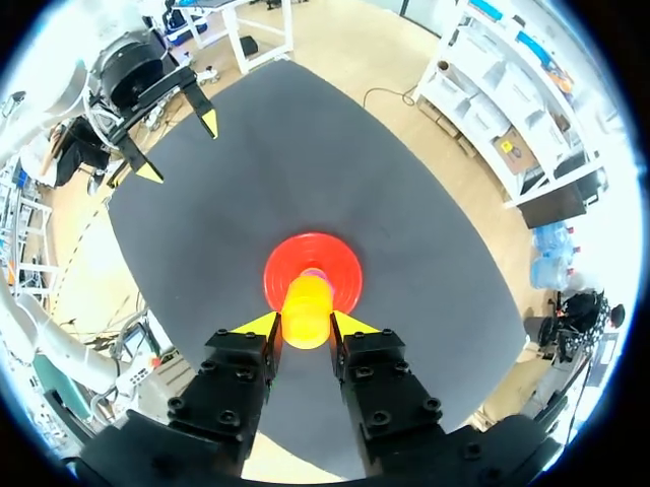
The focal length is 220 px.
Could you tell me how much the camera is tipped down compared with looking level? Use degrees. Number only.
83
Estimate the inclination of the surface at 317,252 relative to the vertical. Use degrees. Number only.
86
